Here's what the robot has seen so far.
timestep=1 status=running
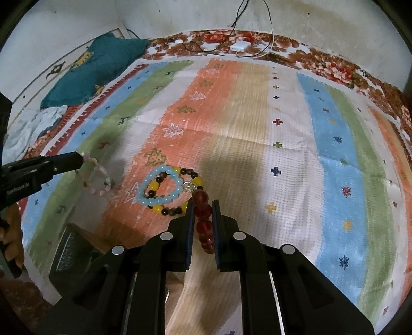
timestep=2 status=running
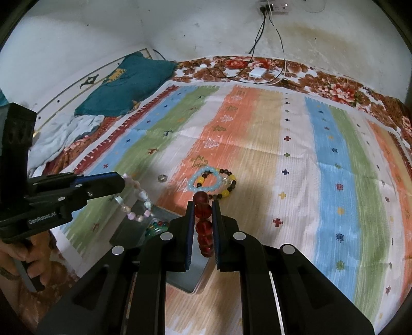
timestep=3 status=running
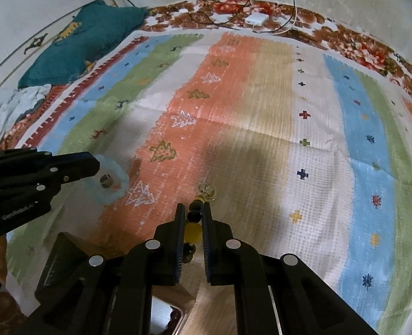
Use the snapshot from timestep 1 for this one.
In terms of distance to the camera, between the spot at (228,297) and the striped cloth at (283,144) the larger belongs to the striped cloth at (283,144).
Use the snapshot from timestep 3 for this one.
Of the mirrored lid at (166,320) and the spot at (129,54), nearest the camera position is the mirrored lid at (166,320).
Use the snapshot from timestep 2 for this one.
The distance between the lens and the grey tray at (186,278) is 0.148 m.
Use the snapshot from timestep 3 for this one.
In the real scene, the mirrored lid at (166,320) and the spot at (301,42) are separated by 0.724 m, point to point.
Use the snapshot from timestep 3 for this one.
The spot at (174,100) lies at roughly 0.310 m from the camera.
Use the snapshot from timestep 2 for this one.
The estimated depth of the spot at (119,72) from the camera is 0.742 m.
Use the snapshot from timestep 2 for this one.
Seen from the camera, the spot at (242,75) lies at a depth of 0.722 m.
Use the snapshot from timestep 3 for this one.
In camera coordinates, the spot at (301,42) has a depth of 0.433 m.
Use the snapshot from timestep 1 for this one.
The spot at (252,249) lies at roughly 0.067 m from the camera.
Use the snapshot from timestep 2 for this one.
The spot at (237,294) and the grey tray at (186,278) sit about 0.087 m from each other.
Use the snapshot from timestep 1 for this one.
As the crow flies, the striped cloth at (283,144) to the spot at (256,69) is 0.334 m.
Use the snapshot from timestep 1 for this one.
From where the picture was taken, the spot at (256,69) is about 0.426 m away.
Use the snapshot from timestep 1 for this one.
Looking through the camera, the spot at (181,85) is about 0.395 m away.
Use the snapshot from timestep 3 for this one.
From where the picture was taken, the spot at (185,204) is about 0.211 m away.
